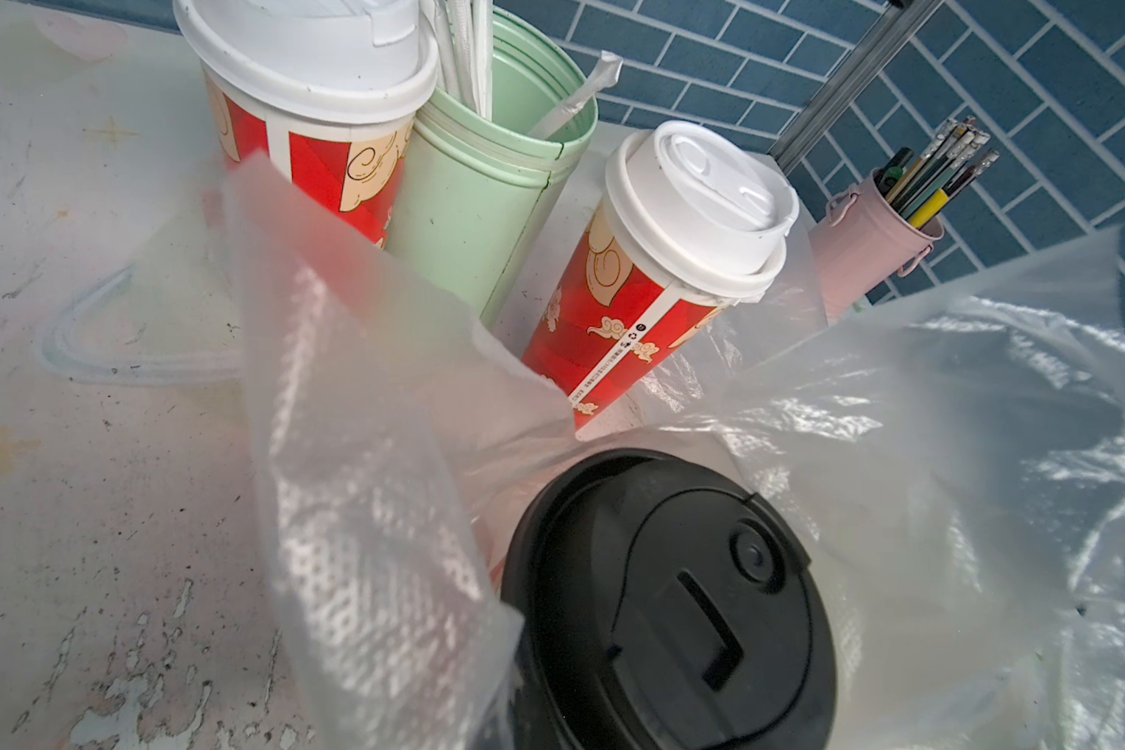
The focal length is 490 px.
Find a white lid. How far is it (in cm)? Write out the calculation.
Position in the image: (708, 209)
Opposite edges: (615, 154), (782, 260)
Size in the image = √((782 - 615)² + (260 - 154)²) = 198 px
Physical size ≈ 8.9 cm
Distance from the camera = focal length · physical size / size in the image = 490 · 8.9 / 198 = 22.0 cm
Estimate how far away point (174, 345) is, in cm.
28.3
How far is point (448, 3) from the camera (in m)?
0.21
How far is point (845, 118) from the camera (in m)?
0.70
